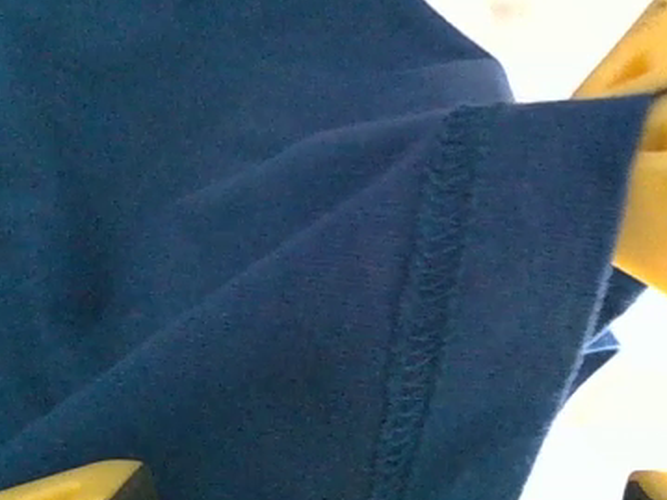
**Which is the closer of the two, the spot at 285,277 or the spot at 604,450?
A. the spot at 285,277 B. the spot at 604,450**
A.

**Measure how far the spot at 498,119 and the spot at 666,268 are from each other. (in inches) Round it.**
1 inch

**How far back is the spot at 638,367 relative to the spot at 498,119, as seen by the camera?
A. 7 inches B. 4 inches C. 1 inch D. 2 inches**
A.

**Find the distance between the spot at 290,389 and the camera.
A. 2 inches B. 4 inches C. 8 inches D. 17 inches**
B.

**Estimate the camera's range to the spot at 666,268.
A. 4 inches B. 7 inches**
A.

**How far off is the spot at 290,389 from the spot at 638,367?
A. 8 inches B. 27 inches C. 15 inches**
A.

